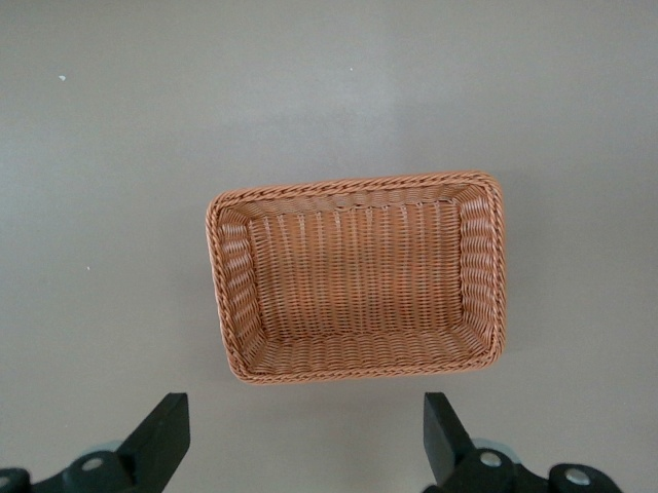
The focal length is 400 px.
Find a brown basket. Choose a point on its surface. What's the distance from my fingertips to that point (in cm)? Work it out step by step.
Where the fingertips would meet: at (307, 401), depth ≈ 16.4 cm
Brown basket: at (348, 277), depth ≈ 52.7 cm
Ahead = object depth - fingertip depth = 52.7 - 16.4 = 36.3 cm
Right of the fingertips ≈ 3.1 cm
Down from the fingertips ≈ -2.7 cm
Straight-line distance = sqrt(ahead^2 + right^2 + down^2) = sqrt(36.3^2 + 3.1^2 + (-2.7)^2) = 36.5 cm
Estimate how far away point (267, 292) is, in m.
0.53
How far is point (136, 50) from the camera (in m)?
0.48
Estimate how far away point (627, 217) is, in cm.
50.9
